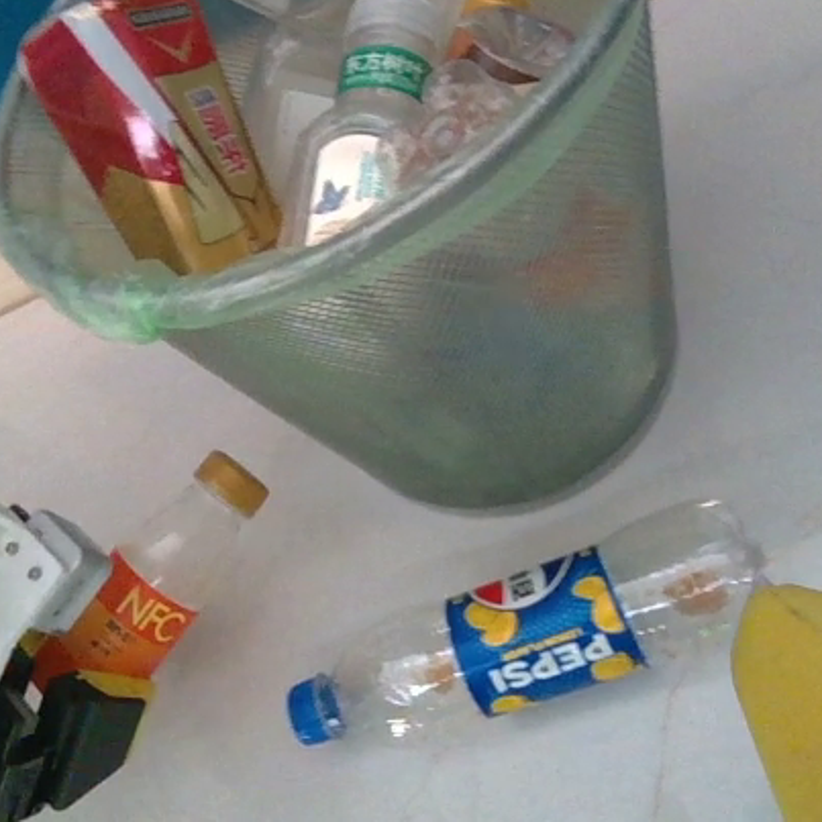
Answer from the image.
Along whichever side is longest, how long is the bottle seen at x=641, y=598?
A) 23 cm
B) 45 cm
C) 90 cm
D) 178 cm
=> A) 23 cm
